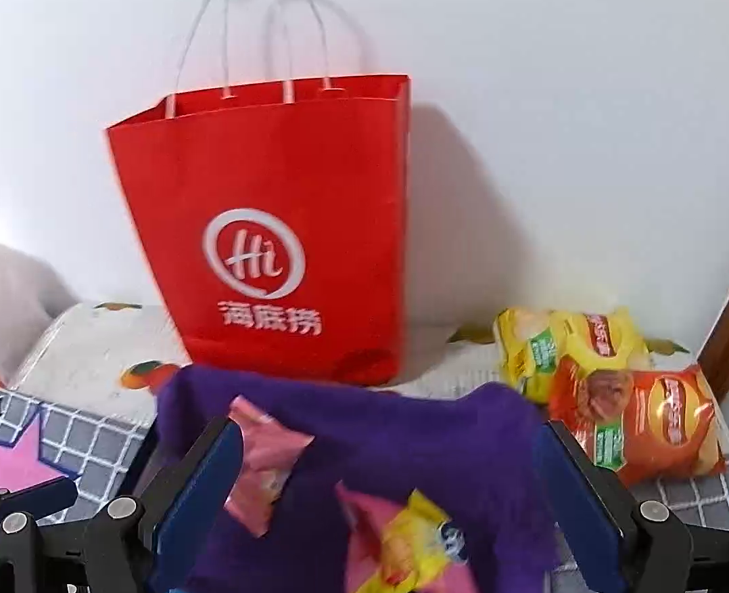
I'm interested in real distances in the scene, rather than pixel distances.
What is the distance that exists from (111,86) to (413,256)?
1.279 feet

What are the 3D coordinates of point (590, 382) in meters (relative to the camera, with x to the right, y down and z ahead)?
(0.190, 0.072, 0.308)

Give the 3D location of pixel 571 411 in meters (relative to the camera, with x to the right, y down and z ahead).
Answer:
(0.172, 0.096, 0.307)

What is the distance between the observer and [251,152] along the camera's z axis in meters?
0.262

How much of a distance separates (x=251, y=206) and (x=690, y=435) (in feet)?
1.366

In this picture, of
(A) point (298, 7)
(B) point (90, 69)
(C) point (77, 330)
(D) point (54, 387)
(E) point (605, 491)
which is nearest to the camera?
(E) point (605, 491)

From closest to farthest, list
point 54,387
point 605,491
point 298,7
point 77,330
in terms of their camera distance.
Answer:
point 605,491 → point 298,7 → point 54,387 → point 77,330

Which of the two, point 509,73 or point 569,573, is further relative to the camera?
point 509,73

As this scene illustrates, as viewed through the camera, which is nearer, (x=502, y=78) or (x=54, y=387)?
(x=502, y=78)

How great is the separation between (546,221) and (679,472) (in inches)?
11.30

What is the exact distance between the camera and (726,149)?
30.6 cm

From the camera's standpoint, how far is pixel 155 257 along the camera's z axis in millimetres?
335

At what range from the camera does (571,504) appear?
0.076 m

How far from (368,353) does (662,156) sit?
1.193ft

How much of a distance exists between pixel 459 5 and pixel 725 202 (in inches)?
14.68

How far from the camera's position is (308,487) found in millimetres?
316

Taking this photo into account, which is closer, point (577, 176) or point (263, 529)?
point (263, 529)

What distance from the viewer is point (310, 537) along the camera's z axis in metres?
0.280

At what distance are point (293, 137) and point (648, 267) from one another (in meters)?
0.419

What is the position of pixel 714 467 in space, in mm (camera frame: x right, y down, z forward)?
(334, 162, 268)

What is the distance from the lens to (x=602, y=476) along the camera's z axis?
0.242ft

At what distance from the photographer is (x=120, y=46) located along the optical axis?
321 millimetres

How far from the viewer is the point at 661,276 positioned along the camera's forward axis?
0.417 metres
